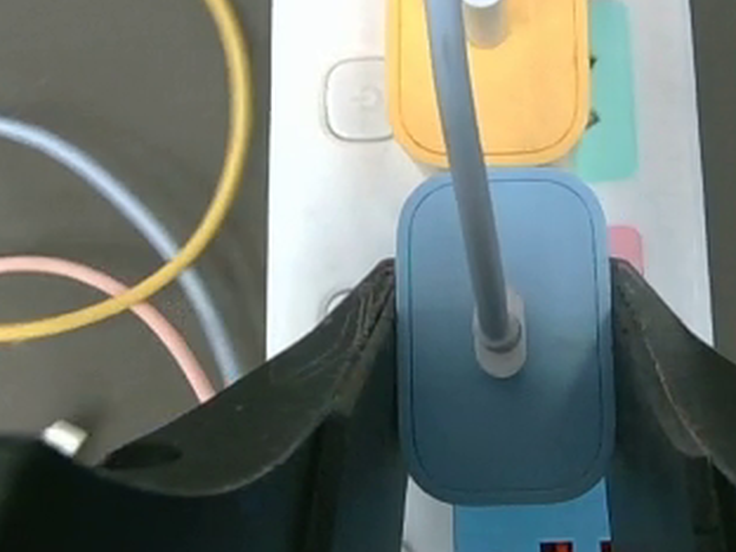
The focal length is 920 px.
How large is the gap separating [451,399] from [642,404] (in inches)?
1.09

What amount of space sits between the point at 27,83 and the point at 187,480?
0.16m

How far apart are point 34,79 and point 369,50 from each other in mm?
84

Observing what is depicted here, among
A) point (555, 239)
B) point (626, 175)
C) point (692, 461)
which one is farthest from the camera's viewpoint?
point (626, 175)

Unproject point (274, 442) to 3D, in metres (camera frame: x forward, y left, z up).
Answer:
(0.083, 0.008, -0.014)

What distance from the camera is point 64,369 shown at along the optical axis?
20.4cm

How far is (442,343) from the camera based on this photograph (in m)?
0.12

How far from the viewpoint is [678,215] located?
157 mm

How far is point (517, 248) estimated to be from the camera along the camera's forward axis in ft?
0.38

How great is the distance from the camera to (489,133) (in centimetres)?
11.8

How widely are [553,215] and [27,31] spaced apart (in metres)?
0.14

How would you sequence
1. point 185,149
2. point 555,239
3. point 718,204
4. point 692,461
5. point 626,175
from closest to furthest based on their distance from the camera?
point 692,461 → point 555,239 → point 626,175 → point 718,204 → point 185,149

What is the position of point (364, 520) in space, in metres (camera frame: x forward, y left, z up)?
(0.104, 0.000, -0.026)

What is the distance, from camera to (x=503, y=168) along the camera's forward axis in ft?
0.38

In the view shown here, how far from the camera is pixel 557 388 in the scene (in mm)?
115

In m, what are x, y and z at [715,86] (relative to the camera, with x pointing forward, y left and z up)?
(0.182, -0.073, 0.039)

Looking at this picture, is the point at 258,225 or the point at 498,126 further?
the point at 258,225

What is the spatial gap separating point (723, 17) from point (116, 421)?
151mm

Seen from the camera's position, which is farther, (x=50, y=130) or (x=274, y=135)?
(x=50, y=130)

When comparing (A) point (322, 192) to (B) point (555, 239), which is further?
(A) point (322, 192)

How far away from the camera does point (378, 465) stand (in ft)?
0.37

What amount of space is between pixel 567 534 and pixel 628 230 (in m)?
0.05

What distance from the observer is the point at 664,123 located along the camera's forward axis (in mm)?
158
